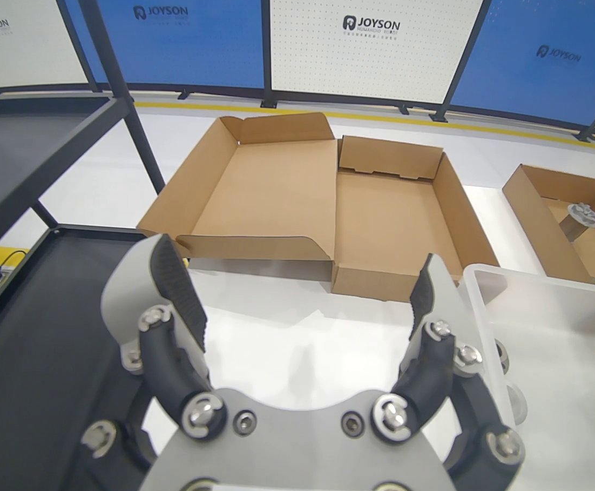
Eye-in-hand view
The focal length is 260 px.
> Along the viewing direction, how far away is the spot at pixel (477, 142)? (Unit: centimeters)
Around 196.2 cm.
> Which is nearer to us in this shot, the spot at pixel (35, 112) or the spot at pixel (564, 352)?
The spot at pixel (564, 352) is the nearer one.
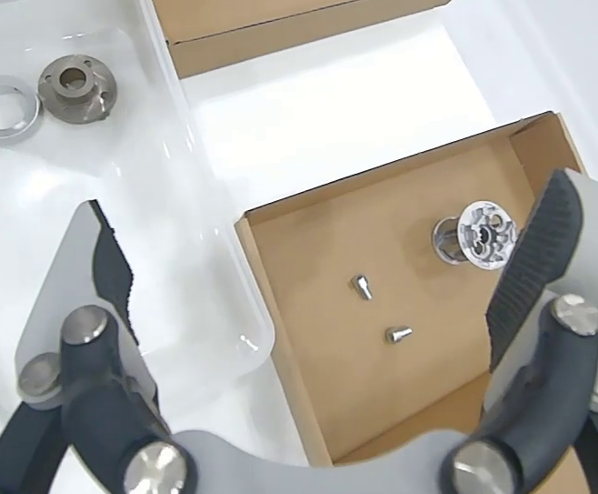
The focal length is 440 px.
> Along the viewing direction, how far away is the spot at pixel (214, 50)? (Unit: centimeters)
Around 34.0 cm.
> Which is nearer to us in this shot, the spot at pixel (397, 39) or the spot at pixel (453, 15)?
The spot at pixel (397, 39) is the nearer one.
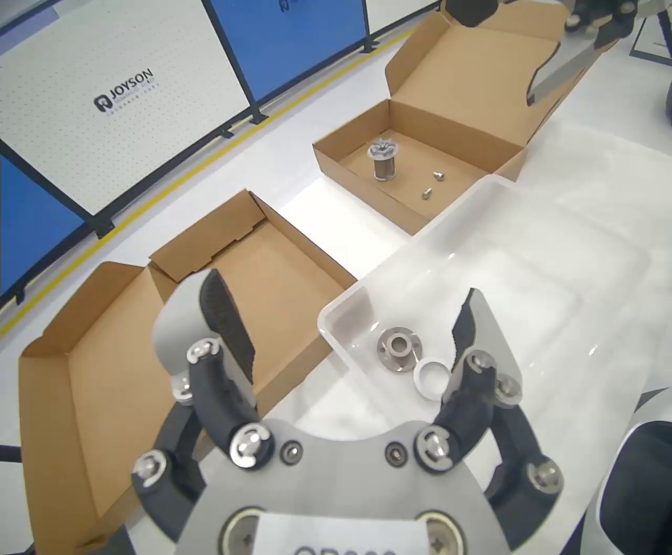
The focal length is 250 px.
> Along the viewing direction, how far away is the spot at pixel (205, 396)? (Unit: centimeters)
Around 7.3 cm.
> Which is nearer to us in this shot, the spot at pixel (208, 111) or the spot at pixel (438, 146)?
The spot at pixel (438, 146) is the nearer one.
